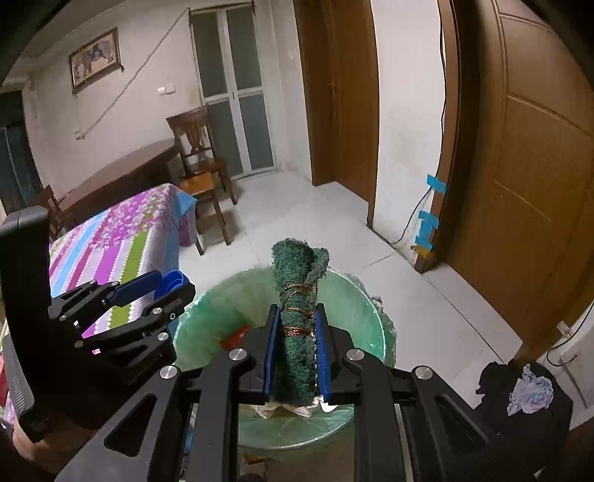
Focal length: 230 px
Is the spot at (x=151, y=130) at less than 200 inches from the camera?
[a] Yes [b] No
a
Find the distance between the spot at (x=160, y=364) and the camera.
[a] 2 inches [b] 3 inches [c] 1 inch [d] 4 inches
d
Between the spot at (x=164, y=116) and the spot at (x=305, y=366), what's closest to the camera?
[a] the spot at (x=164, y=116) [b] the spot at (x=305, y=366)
b
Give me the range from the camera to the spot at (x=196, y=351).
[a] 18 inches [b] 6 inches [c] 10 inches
c
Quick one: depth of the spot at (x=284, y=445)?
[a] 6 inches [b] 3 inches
a
